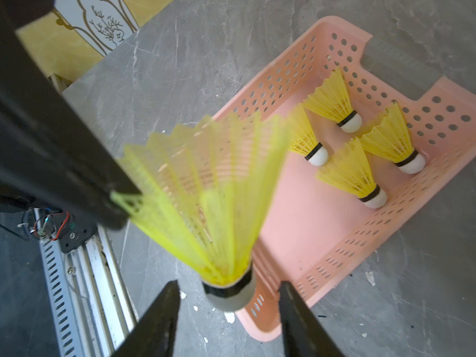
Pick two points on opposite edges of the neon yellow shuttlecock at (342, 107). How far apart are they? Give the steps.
Actual size ≈ 7.7 cm
Edges: (319, 86), (360, 125)
Size in pixels = sqrt((360 - 319)^2 + (125 - 86)^2) = 57 px
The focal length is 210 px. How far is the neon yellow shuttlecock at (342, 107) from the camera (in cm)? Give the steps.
Distance from the camera = focal length * actual size / size in pixels = 210 * 7.7 / 57 = 28.4 cm
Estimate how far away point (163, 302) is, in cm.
7.8
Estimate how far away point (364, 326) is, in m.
0.235
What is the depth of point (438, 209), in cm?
24.6
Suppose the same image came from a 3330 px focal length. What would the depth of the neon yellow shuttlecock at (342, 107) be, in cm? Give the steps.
Distance from the camera = focal length * actual size / size in pixels = 3330 * 7.7 / 57 = 449.8 cm
